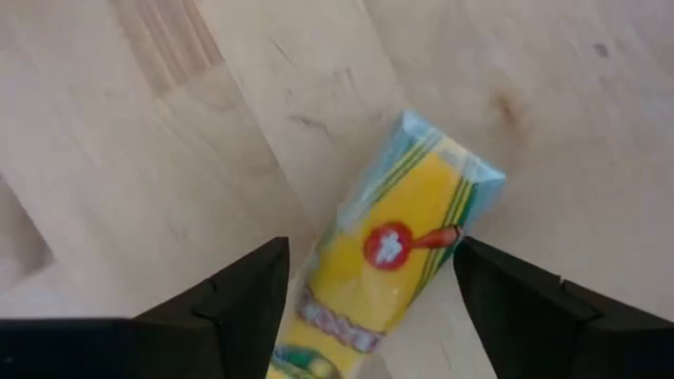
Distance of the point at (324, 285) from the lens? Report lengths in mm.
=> 95 mm.
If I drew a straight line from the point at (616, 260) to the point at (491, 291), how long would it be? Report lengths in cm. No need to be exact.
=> 6 cm.
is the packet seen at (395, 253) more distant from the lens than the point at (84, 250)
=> No.
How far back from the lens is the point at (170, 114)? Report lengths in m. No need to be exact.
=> 0.11 m.
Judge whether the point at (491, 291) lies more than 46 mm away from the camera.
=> Yes.
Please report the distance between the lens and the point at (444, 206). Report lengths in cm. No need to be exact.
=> 9 cm.
